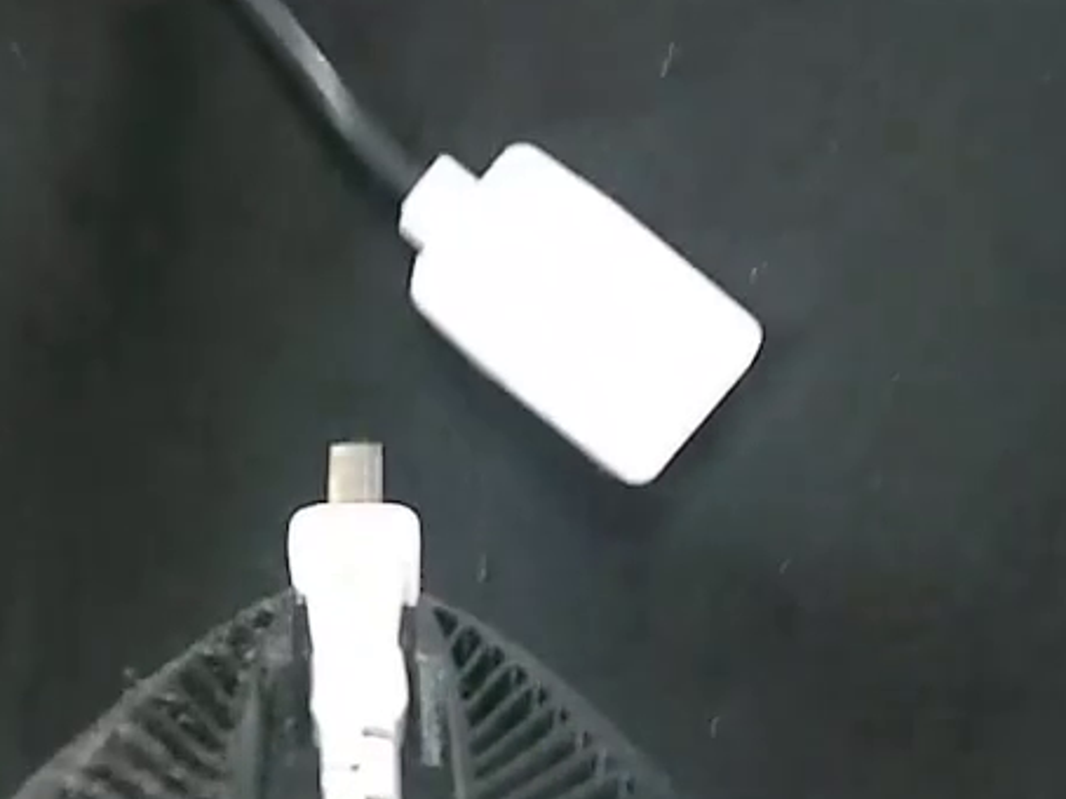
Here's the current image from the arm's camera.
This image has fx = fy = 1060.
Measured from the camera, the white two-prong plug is 13cm away.
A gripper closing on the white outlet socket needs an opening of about 3cm.
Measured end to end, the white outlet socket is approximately 6cm.
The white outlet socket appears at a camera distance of 16cm.
